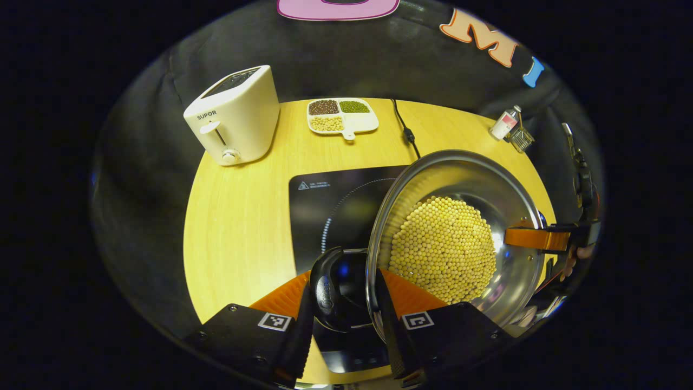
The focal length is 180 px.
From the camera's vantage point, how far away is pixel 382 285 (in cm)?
10.6

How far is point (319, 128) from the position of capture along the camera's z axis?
0.322m

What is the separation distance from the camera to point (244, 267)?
0.641ft

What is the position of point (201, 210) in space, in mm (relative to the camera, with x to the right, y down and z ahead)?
(-254, 28, 222)

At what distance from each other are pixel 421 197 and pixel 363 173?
0.283 ft

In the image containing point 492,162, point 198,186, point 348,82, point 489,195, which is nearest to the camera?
point 492,162

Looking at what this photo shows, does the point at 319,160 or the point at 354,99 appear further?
the point at 354,99

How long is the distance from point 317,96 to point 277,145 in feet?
0.789

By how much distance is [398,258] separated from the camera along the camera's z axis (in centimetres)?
16.8

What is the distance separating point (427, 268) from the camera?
16.3cm

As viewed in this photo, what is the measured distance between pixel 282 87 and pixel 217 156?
0.936 feet

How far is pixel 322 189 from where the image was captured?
21.9cm

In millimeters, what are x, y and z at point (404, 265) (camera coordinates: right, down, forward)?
(61, 83, 164)

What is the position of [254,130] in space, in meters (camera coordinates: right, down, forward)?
(-0.146, -0.118, 0.226)

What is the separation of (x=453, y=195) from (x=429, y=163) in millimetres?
89

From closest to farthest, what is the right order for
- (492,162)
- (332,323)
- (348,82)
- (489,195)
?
(332,323) < (492,162) < (489,195) < (348,82)

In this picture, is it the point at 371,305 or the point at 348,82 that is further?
the point at 348,82

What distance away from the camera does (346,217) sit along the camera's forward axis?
0.665ft

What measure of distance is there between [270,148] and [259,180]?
0.084 metres

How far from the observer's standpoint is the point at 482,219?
0.192 metres

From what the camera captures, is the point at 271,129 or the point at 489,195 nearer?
the point at 489,195

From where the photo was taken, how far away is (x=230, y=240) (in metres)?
0.211

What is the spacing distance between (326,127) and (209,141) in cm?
22.5
